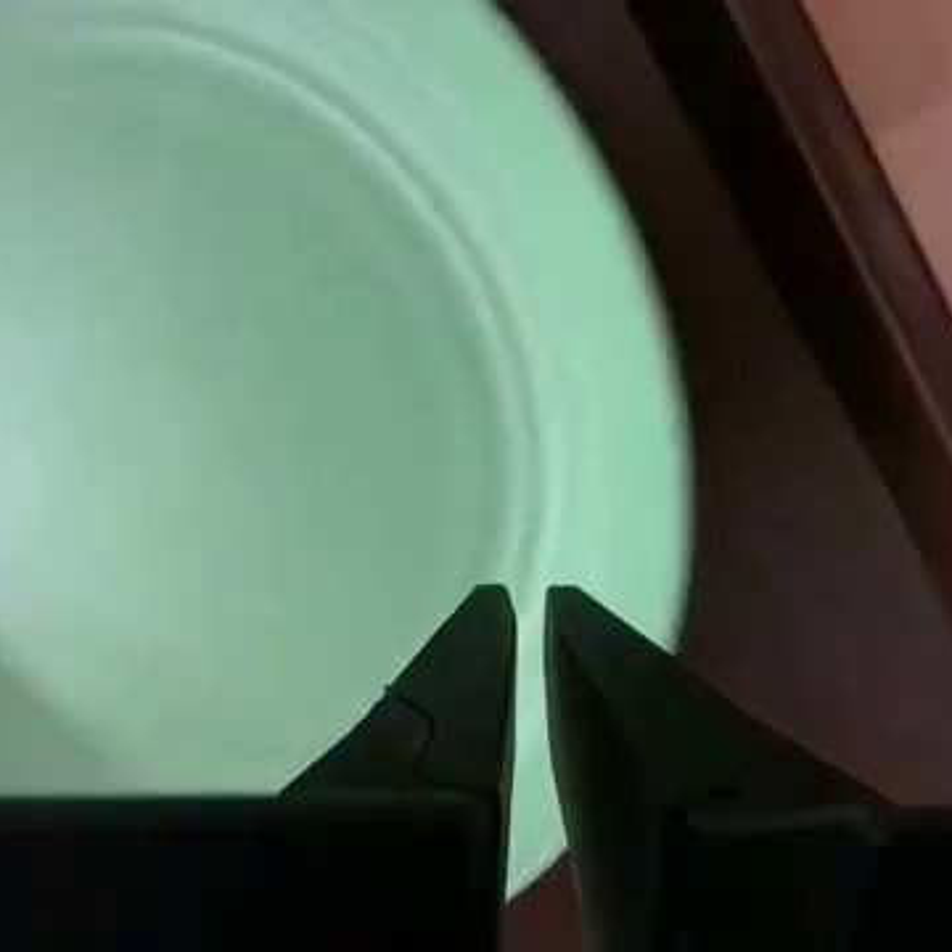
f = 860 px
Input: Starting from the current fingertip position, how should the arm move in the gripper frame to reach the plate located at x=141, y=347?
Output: Approximately 85 millimeters left, 17 millimeters up and 102 millimeters forward.
